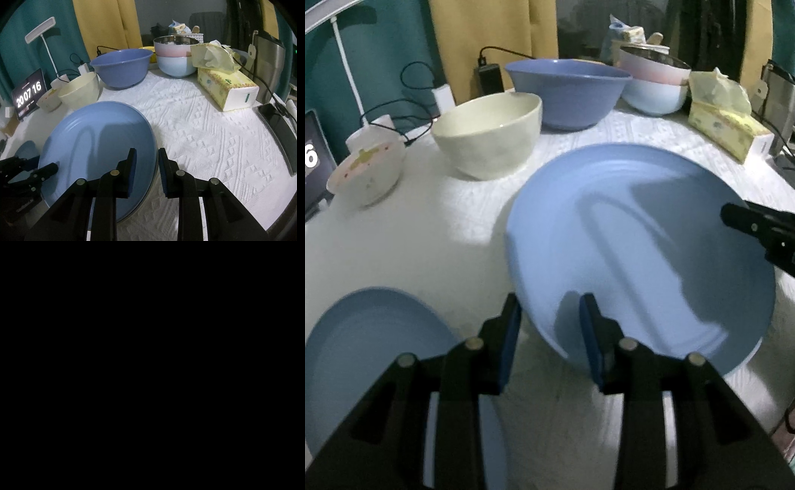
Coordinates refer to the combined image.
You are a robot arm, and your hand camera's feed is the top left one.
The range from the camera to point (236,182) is 9.1 cm.
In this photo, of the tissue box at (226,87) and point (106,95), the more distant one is point (106,95).
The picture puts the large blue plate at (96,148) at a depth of 16.1 cm.
